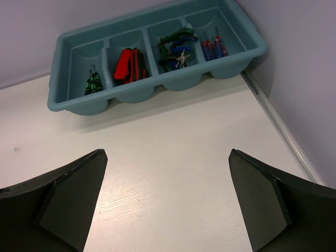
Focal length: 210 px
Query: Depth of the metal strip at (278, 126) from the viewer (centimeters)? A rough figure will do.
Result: 45 centimeters or so.
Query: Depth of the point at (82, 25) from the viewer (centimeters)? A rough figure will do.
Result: 60 centimeters or so.
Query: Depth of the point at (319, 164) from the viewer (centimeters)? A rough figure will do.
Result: 40 centimeters or so.
